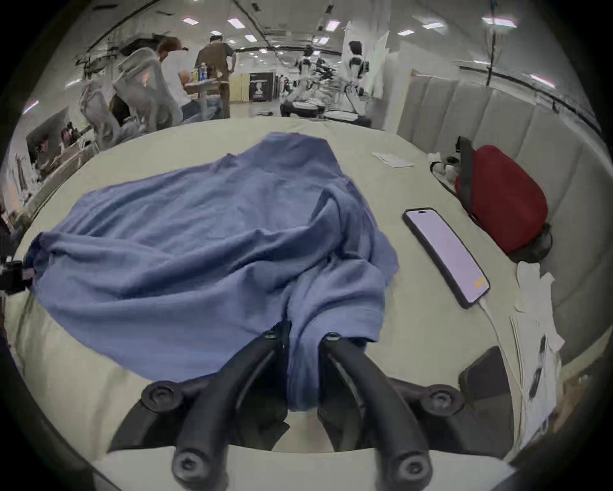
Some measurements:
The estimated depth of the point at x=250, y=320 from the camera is 11.8 cm.
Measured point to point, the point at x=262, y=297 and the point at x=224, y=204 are 14.4 cm apart.
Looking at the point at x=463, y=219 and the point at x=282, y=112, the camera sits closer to the point at x=463, y=219.
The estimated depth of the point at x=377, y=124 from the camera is 245.5 cm.
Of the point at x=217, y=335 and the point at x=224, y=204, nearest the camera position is the point at x=217, y=335.
